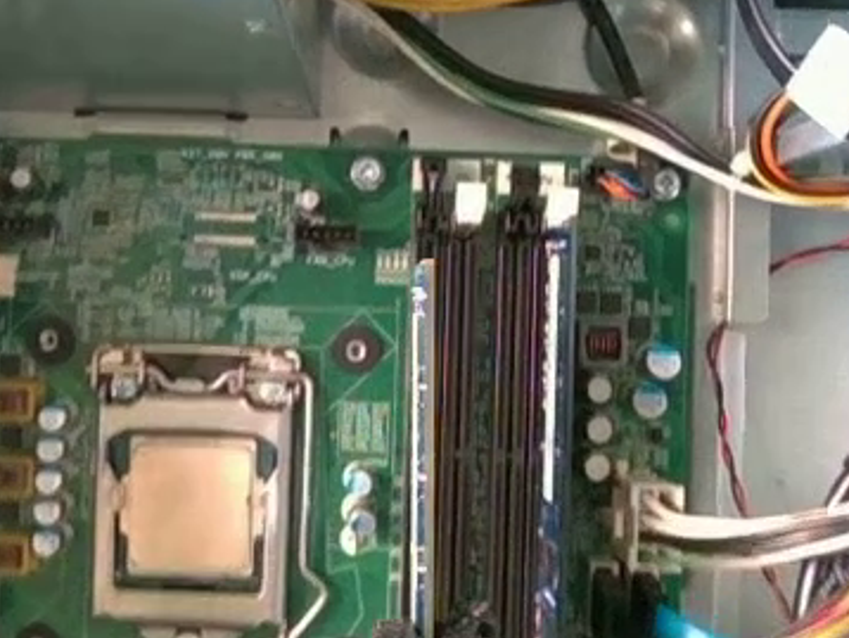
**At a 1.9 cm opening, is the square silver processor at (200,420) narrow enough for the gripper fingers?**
no

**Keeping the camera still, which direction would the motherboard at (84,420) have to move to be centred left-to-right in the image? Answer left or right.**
right

